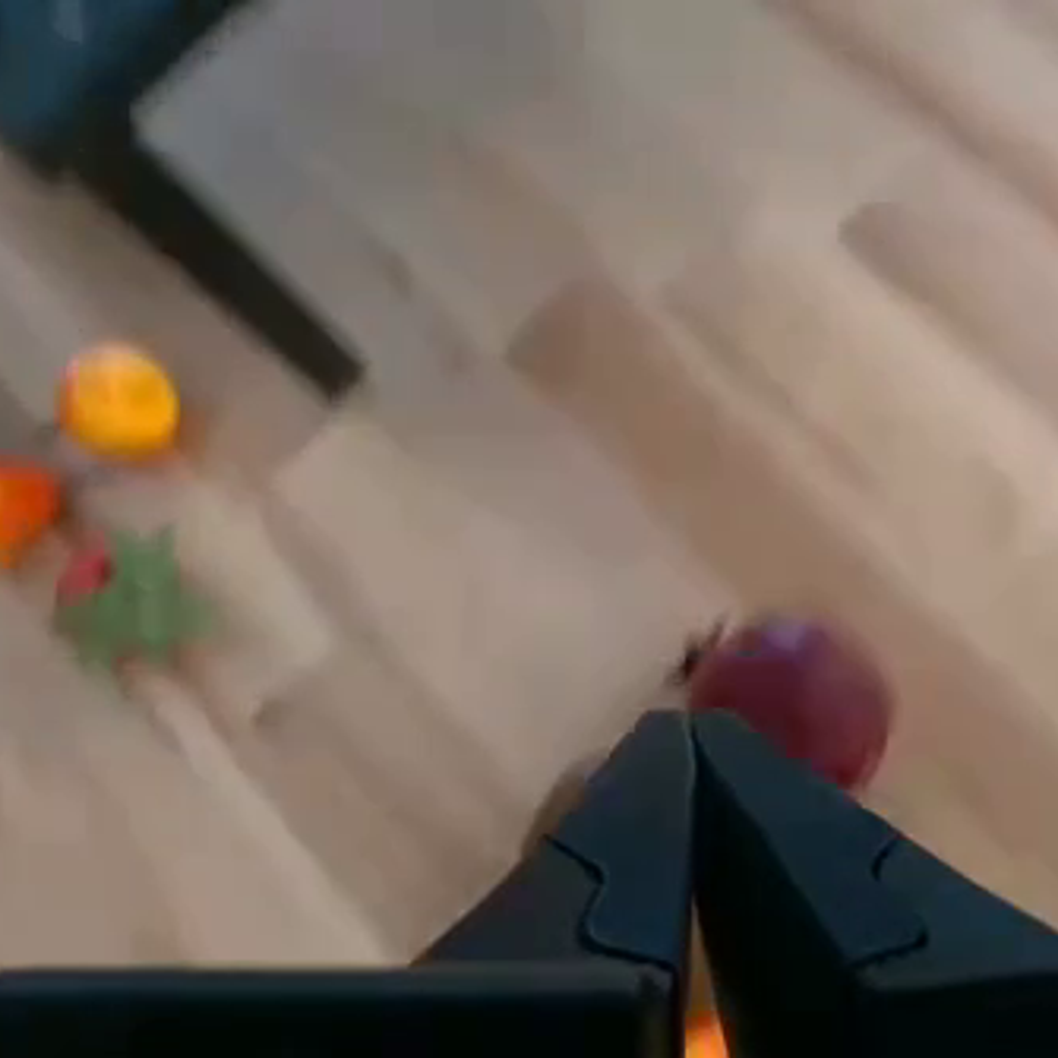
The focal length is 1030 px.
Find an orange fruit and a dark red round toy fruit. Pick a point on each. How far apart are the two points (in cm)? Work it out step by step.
Orange fruit: at (118, 396), depth ≈ 28.5 cm
Dark red round toy fruit: at (778, 667), depth ≈ 23.3 cm
Difference across the image ≈ 18.8 cm
Depth difference = 28.5 - 23.3 = 5.2 cm
Distance = √(difference across the image² + depth difference²) = √(18.8² + 5.2²) = 19.5 cm
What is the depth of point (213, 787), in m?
0.285
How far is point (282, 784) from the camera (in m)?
0.282
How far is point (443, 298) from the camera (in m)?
0.305
